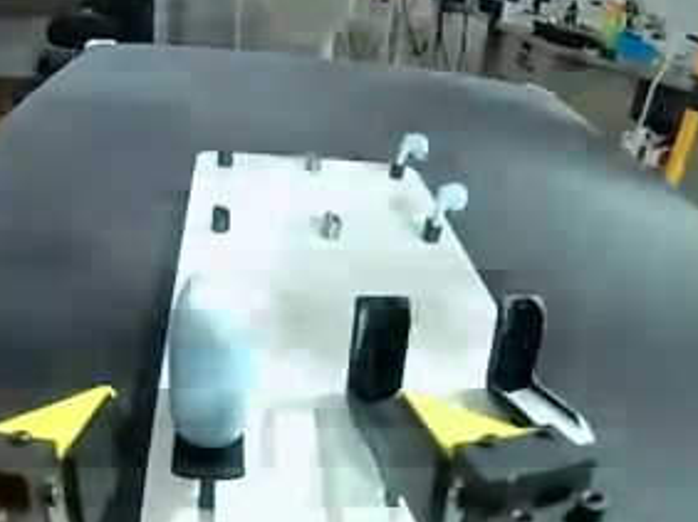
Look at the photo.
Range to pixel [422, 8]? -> About 231.9 cm.
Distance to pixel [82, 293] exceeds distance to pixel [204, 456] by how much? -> About 8.3 cm.
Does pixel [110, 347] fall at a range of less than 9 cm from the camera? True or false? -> False.
